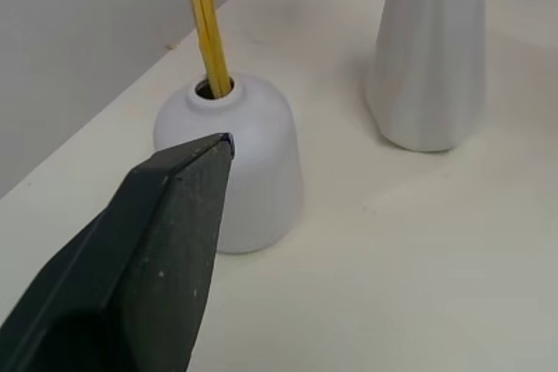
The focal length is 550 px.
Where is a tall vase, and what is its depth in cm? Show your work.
Location: (425, 87)
Endpoints: (379, 31), (484, 31)
Size in the image = 484 − 379 = 105 px
Actual size ≈ 5.9 cm
Distance from the camera = focal length × actual size ÷ size in the image = 550 × 5.9 ÷ 105 = 30.9 cm
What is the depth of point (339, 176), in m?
0.341
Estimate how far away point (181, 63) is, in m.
0.420
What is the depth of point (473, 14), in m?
0.300
